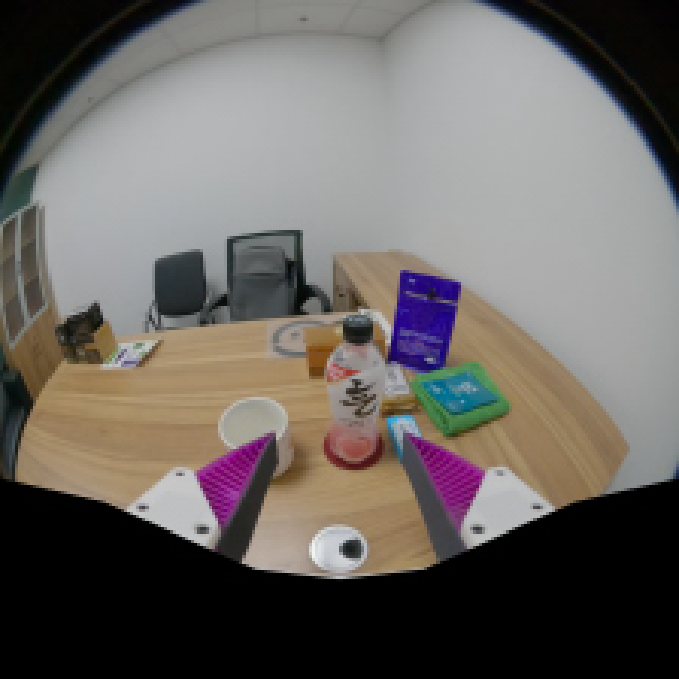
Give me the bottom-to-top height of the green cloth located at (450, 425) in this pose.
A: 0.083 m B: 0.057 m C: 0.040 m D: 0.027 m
D: 0.027 m
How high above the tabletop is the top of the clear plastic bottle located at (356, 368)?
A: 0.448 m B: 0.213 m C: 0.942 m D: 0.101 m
B: 0.213 m
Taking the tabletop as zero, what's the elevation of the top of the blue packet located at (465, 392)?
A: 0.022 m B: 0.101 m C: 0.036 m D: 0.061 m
C: 0.036 m
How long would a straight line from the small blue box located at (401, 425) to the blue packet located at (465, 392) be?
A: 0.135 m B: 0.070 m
A: 0.135 m
